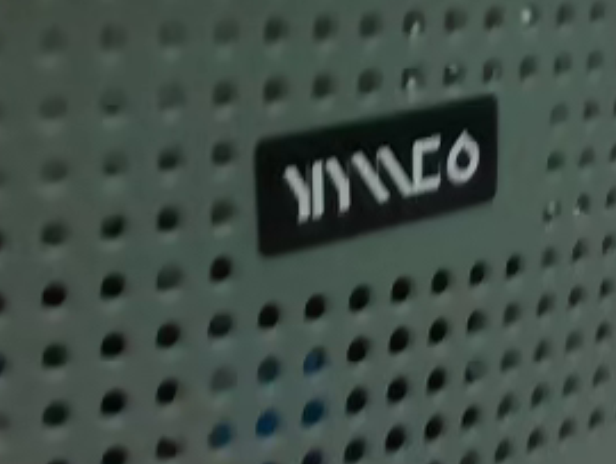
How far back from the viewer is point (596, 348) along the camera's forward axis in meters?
0.310

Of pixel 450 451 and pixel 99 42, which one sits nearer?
pixel 99 42

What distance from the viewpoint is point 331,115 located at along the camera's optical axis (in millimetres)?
249

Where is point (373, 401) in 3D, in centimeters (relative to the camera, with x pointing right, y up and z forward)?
(1.3, -3.3, 27.0)

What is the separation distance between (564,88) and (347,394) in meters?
0.078

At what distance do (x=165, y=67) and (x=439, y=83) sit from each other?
6.0cm

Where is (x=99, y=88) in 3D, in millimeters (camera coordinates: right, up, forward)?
(-33, 23, 223)

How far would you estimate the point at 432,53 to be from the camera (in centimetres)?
26.0

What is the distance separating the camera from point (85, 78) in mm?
221

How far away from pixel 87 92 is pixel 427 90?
7.0cm

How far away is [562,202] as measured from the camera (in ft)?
0.959

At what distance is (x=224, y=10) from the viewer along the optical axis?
23.1 cm

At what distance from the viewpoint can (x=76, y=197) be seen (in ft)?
0.740

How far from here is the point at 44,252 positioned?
0.225 m

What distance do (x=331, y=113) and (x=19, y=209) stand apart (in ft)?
0.197

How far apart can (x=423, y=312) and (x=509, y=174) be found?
0.110ft

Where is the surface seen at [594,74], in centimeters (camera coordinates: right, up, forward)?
(6.0, 3.3, 29.1)

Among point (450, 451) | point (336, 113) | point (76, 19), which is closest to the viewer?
point (76, 19)

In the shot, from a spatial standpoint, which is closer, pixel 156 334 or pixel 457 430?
pixel 156 334

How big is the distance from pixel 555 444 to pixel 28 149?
5.75 inches

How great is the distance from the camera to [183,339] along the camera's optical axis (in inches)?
9.54

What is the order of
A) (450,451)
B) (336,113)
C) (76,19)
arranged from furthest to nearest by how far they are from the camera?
(450,451)
(336,113)
(76,19)

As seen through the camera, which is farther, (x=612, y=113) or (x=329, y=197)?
(x=612, y=113)
